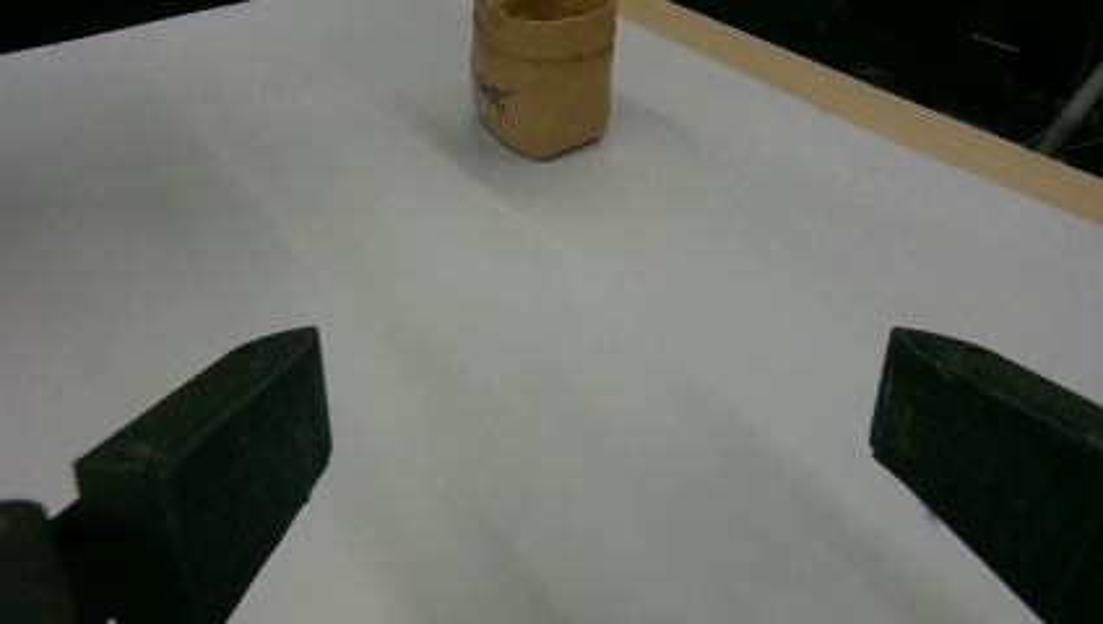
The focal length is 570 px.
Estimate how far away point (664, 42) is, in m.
0.426
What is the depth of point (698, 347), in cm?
22.9
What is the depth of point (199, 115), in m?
0.350
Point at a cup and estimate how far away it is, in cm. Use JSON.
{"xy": [544, 68], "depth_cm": 27.9}
